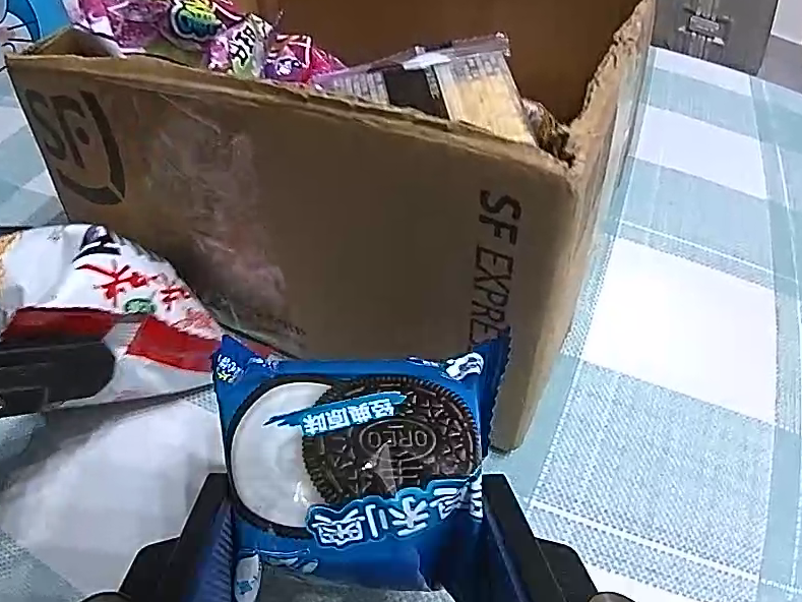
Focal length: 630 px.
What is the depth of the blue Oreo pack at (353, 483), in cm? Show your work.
Physical span ≈ 4.2 cm
Opposite edges: (229, 483), (478, 483)
Apparent span = 478 − 229 = 249 px
Distance = focal length × physical span / apparent span = 630 × 4.2 / 249 = 10.6 cm
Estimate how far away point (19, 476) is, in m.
0.18
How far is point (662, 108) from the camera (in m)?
0.32
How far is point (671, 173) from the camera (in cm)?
27.4
